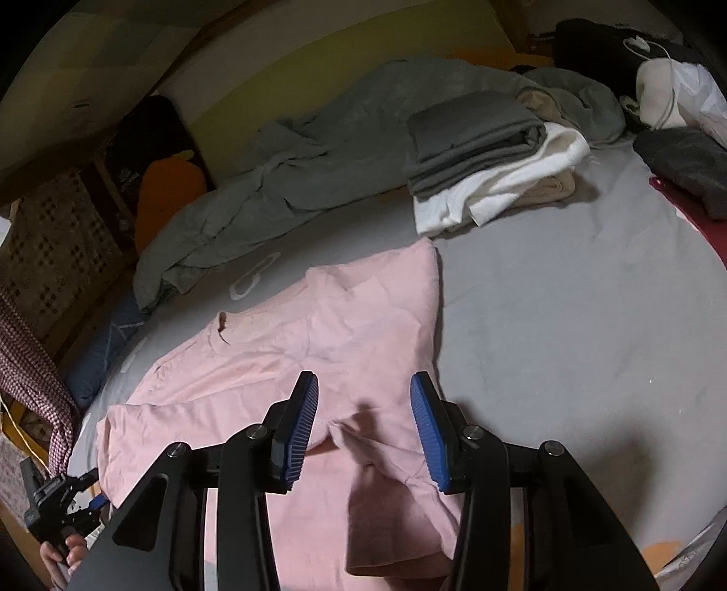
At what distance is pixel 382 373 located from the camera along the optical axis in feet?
0.522

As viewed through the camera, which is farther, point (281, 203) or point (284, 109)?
point (284, 109)

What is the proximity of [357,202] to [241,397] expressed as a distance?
1.389ft

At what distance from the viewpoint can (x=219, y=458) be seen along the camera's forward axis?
0.219 feet

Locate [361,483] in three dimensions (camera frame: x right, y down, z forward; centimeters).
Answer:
(0.0, 9.0, 12.4)

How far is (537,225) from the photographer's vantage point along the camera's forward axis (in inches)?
8.54

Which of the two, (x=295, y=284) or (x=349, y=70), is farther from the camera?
(x=349, y=70)

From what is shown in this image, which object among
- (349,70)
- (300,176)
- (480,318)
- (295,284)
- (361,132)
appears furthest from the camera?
(349,70)

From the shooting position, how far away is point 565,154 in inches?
6.98

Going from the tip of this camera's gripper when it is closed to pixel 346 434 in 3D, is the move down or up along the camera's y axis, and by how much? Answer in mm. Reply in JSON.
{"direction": "down", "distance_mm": 31}

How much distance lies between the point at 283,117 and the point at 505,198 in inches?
38.72

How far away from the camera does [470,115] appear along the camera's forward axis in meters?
0.240

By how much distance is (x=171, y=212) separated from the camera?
0.875 metres

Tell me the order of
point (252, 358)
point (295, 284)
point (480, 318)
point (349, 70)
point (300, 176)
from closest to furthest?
point (480, 318), point (252, 358), point (295, 284), point (300, 176), point (349, 70)

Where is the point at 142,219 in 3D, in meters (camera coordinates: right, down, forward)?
(-0.930, -0.372, 0.865)

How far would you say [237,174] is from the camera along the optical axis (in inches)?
35.38

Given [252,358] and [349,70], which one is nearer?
[252,358]

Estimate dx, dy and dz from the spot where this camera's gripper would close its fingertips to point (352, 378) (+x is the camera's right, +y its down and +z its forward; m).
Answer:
(-0.007, 0.007, 0.038)

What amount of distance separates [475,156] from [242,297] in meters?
0.392

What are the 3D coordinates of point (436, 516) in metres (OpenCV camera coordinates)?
(0.032, 0.090, 0.093)

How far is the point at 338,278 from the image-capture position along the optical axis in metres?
0.291

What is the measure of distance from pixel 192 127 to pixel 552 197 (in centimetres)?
129.8

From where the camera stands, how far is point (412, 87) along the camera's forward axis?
563 millimetres

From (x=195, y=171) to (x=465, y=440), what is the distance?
126.5 cm

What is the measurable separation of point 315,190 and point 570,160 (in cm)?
47.8

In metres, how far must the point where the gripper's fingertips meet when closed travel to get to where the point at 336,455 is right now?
0.054

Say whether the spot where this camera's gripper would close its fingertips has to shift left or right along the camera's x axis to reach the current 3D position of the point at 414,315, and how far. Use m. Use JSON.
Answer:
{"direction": "right", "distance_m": 0.033}
